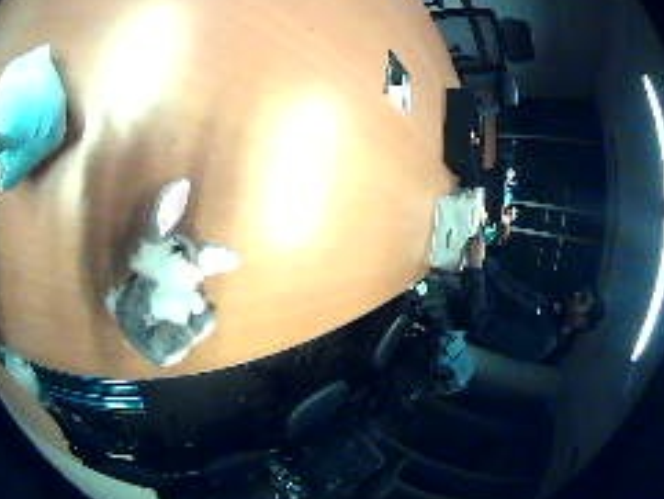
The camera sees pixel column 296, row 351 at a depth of 66.5 in.
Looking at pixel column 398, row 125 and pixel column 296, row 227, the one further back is pixel column 398, row 125.
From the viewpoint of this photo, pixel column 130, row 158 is 5.7 in away.
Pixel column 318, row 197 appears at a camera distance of 14.4 in.
